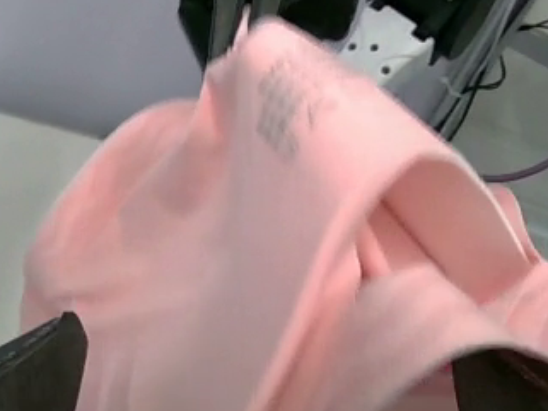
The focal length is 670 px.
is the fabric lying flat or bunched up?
It's bunched up, with loose folds.
does the camera sit more than 20 cm from the point @ 296,301
(Y/N)
N.
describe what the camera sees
A crumpled pink piece of fabric with a faint grey print fills most of the view, with dark gripper parts at the edges and cables and a white part with holes behind it.
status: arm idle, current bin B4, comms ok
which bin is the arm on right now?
Bin B4
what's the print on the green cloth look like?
The cloth is pink, not green, and its print is a small, blurry grey mark.
